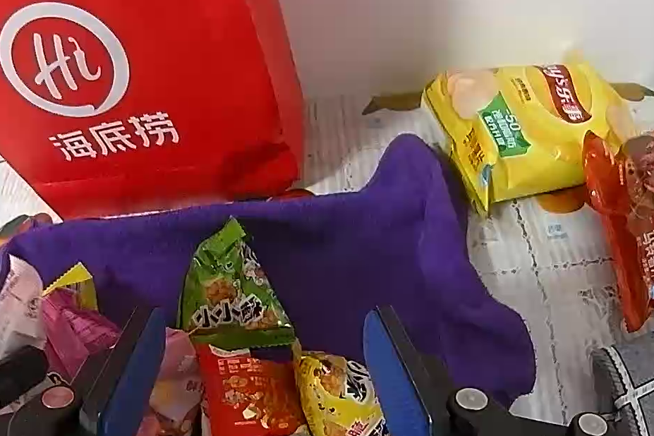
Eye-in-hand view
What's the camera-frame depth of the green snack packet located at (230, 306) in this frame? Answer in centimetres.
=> 23.7 centimetres
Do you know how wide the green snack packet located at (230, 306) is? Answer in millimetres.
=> 60 millimetres
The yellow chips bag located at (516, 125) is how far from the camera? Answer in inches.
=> 9.7 inches
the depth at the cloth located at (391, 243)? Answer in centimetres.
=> 26.0 centimetres
